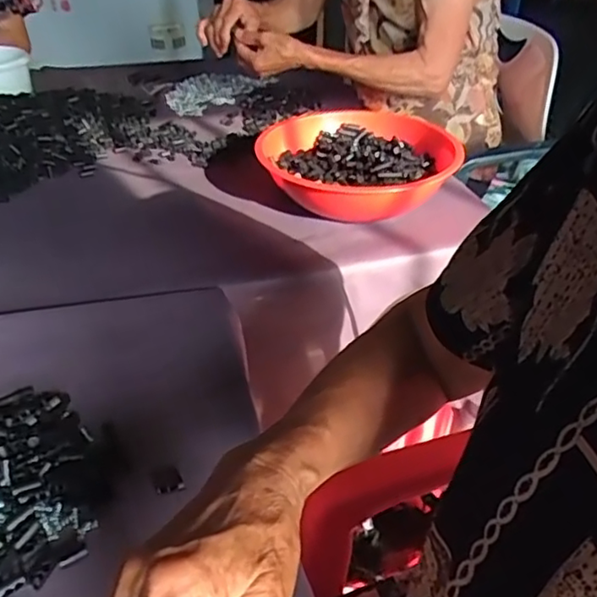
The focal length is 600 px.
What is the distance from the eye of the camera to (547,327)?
0.269 meters

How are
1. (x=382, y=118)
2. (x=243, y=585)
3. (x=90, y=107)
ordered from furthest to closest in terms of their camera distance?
(x=90, y=107) → (x=382, y=118) → (x=243, y=585)

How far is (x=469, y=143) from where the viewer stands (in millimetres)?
1031

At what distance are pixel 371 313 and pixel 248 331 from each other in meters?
0.150

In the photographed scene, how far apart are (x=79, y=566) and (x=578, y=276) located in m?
0.327

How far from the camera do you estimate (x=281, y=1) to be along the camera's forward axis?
111.2 centimetres

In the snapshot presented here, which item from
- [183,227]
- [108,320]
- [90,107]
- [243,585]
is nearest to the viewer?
[243,585]

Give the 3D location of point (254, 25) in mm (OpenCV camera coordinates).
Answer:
(-74, -462, 1024)

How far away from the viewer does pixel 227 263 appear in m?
0.686

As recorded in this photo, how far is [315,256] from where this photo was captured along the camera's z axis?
694 millimetres

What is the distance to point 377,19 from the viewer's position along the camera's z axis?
1017 millimetres

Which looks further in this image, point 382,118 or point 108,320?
point 382,118

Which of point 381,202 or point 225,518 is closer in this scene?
point 225,518

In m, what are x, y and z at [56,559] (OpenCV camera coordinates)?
(-0.148, 0.159, 0.369)

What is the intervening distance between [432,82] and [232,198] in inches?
15.34

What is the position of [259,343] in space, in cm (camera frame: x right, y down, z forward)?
(-4.4, 5.1, 68.0)

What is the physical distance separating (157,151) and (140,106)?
0.675 feet

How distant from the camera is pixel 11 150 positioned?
33.44 inches

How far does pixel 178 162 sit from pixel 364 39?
0.399 m

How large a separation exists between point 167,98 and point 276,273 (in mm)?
608

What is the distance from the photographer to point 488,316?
13.13 inches

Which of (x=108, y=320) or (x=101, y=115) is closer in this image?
(x=108, y=320)

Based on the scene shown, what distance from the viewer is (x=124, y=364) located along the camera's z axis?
0.528 metres
